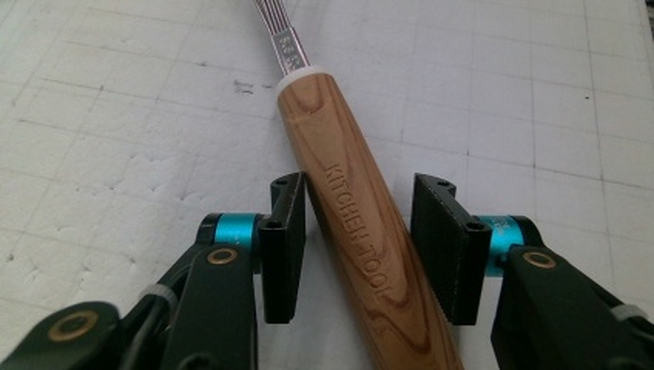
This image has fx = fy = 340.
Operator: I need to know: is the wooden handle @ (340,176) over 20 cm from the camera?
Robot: Nope.
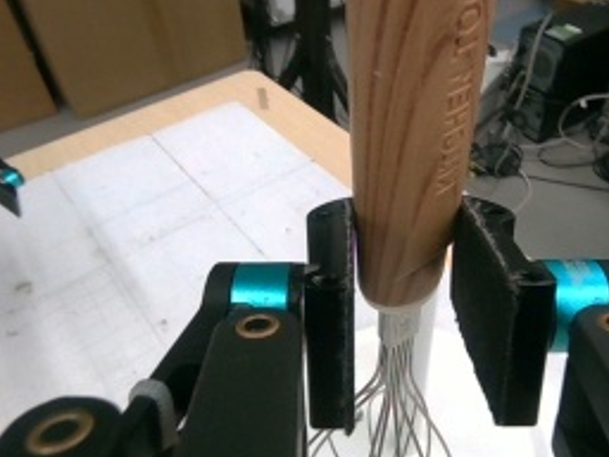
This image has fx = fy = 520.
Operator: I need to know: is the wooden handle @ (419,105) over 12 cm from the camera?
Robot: Nope.
